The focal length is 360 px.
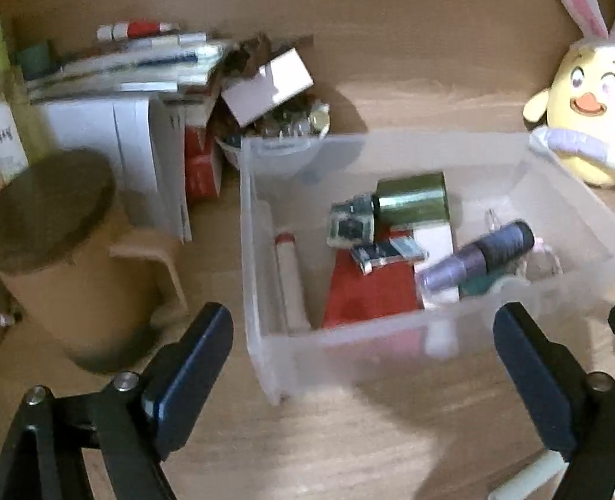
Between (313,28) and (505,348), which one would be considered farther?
(313,28)

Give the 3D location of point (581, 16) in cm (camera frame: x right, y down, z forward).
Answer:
(31.6, -27.1, 26.5)

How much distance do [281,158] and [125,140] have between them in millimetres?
113

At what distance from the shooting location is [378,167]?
27.6 centimetres

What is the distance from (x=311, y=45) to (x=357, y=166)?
146 mm

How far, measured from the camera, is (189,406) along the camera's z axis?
0.08 meters

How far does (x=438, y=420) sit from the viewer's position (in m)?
0.19

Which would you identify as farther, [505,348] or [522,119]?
[522,119]

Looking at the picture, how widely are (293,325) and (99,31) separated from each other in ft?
1.05

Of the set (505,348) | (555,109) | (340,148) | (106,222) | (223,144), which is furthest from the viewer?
(555,109)

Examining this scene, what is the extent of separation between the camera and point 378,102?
37.1cm

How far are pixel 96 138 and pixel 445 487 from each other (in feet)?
0.94

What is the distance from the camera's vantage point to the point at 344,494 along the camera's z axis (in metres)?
0.16

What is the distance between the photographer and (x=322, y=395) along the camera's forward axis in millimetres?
202

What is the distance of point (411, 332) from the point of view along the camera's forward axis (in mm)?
154

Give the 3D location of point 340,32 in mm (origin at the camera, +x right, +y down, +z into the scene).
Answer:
(27, -213, 310)

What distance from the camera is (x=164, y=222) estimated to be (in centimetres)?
23.8

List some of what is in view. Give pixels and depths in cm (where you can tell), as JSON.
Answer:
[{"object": "brown lidded mug", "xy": [64, 253], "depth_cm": 13.6}, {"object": "red box", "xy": [370, 293], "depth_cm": 21.8}, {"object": "green jar", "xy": [411, 199], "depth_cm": 25.8}, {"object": "purple bottle", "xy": [475, 257], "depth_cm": 21.3}, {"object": "clear plastic bin", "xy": [258, 253]}]
